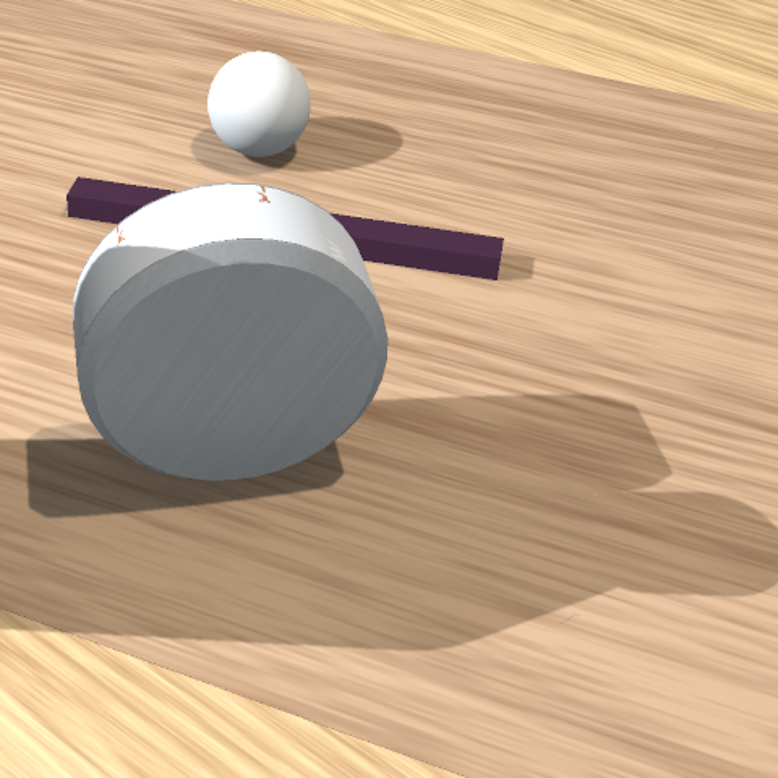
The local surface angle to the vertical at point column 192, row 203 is 76°.
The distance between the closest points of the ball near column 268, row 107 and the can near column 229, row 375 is 13.0 cm.
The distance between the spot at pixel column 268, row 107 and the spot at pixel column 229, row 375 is 17.2 cm.
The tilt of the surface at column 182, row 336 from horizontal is 90°.
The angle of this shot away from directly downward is 49°.
